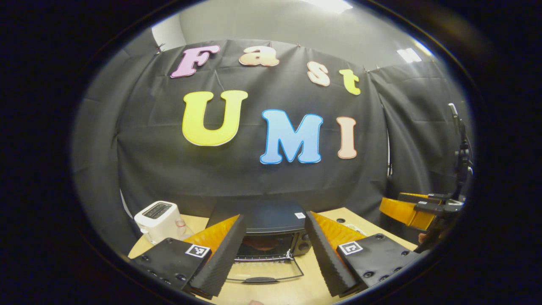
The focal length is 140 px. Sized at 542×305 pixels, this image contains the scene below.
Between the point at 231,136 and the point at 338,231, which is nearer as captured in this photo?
the point at 338,231

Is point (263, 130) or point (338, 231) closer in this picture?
point (338, 231)

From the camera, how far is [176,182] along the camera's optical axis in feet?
1.939

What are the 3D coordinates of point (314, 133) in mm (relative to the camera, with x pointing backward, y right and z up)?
(-736, 244, 145)

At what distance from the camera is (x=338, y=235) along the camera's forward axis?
8.1 centimetres

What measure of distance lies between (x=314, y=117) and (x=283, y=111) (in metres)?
0.187

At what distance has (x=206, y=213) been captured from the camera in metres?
0.648

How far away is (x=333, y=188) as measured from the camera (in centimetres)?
79.8

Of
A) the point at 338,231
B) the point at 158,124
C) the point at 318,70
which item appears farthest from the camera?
the point at 318,70

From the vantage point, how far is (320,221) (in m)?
0.113

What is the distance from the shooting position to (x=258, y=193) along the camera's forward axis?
0.702 metres

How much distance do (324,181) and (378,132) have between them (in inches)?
27.11

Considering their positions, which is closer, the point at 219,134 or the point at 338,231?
the point at 338,231

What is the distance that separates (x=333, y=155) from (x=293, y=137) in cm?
30.2

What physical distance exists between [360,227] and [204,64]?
4.540 ft

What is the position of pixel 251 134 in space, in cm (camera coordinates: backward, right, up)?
(-66.7, -10.0, 12.3)

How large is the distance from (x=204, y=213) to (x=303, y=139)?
0.740 m

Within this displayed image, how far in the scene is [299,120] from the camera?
0.721 meters

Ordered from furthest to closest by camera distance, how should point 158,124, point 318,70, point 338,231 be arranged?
point 318,70
point 158,124
point 338,231

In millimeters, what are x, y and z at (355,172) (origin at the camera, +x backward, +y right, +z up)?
(-829, 594, -135)

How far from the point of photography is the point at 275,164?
711 mm

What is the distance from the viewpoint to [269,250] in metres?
0.378

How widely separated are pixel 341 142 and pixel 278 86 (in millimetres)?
548
